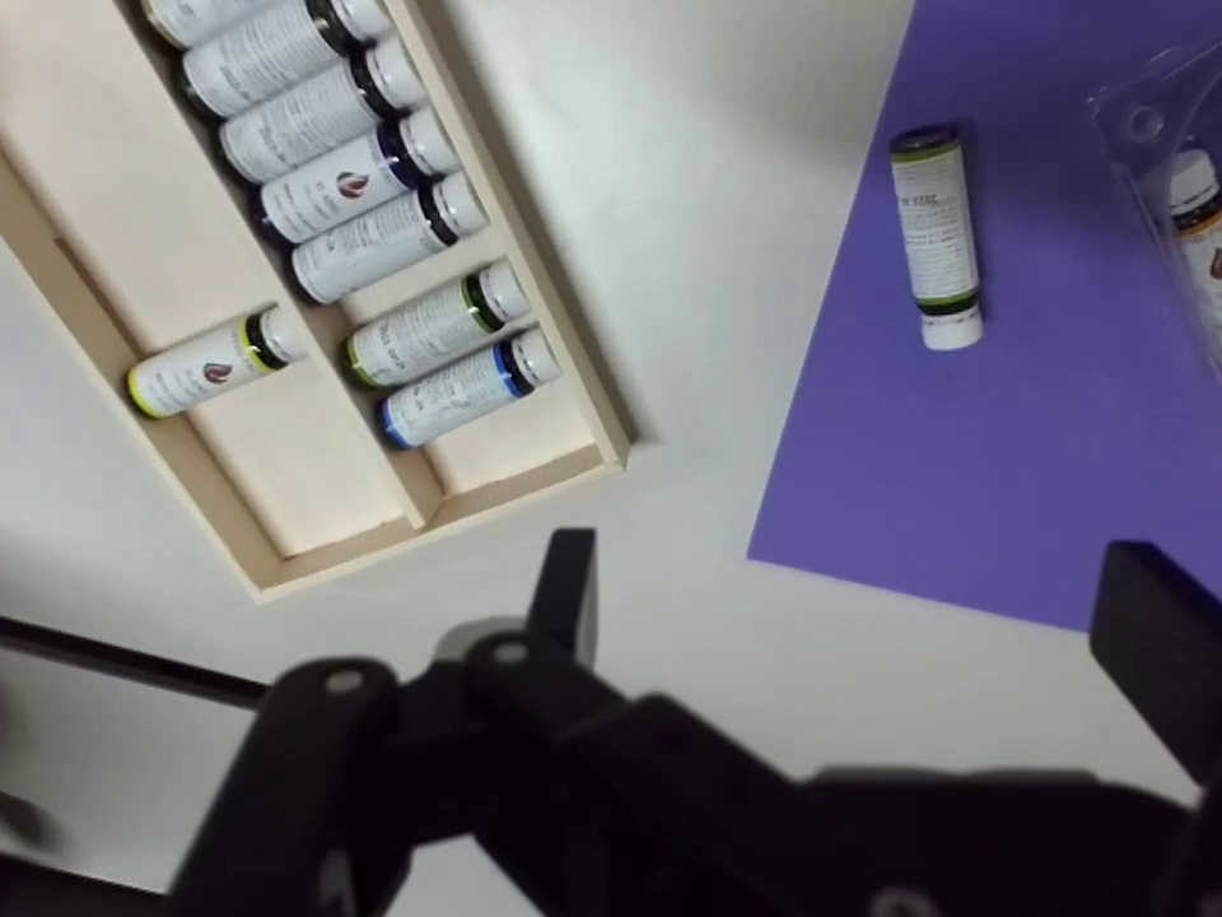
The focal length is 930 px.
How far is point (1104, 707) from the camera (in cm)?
45.0
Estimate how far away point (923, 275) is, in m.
0.34
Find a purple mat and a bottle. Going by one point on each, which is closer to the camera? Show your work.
Purple mat: pixel (1040, 485), depth: about 39.8 cm
Bottle: pixel (938, 243), depth: about 33.6 cm
Depths: 33.6 < 39.8
Closer: bottle
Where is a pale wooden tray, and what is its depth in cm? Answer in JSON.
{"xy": [35, 140], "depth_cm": 35.7}
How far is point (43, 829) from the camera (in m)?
0.53
